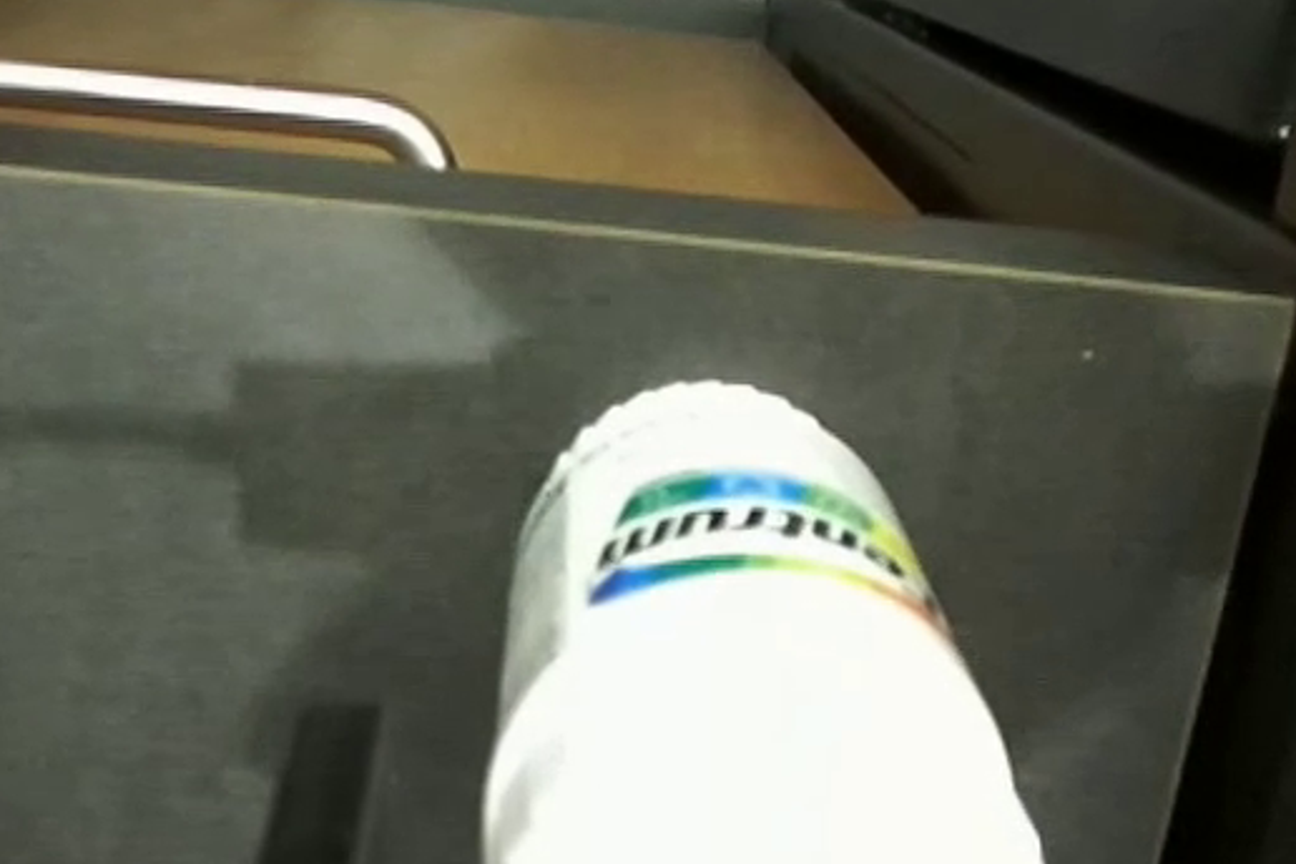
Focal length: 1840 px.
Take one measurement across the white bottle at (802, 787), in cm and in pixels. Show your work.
True size ~ 5.4 cm
Edges: (488, 787), (1013, 787)
Size in pixels = 1013 - 488 = 525 px
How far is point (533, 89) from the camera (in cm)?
67.9
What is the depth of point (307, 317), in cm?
25.9
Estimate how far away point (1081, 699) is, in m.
0.274
